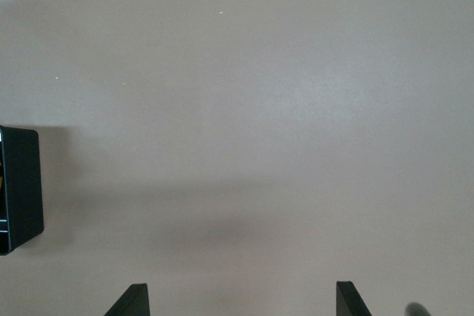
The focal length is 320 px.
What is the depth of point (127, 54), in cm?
62.6
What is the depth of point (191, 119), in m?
0.638
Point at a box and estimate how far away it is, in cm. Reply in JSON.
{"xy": [17, 189], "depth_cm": 58.2}
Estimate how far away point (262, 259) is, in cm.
67.0
